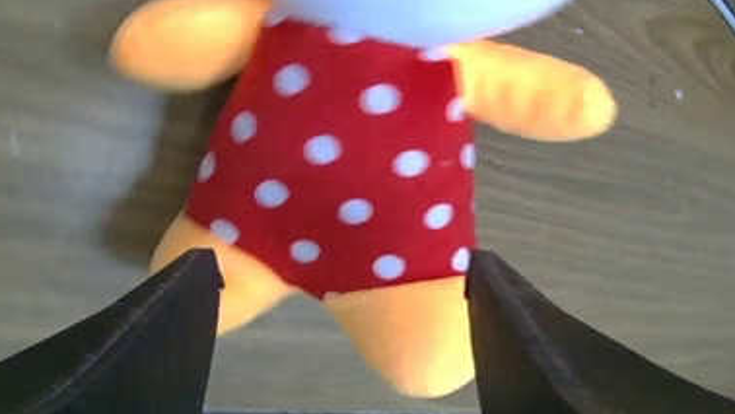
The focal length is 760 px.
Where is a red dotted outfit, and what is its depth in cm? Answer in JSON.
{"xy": [337, 168], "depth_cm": 19.9}
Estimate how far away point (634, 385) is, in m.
0.083
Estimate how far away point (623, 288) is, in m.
0.365
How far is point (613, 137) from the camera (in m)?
0.333
